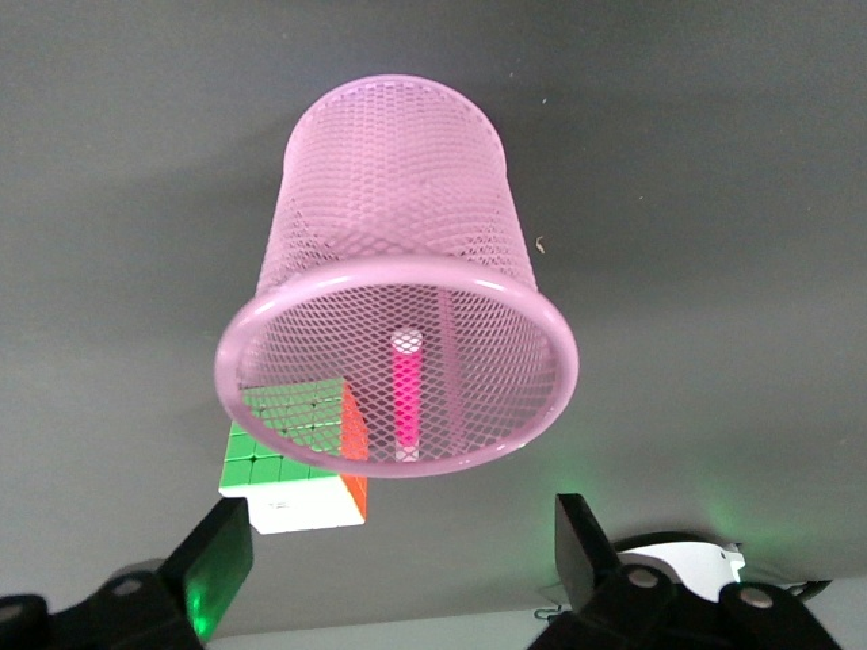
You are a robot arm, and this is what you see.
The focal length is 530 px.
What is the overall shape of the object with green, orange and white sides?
Cube
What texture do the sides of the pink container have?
The sides are an open wire mesh with small diamond-shaped holes.
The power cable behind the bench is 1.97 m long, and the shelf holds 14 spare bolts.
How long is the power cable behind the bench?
1.97 m
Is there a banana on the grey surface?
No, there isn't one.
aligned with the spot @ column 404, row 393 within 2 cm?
no
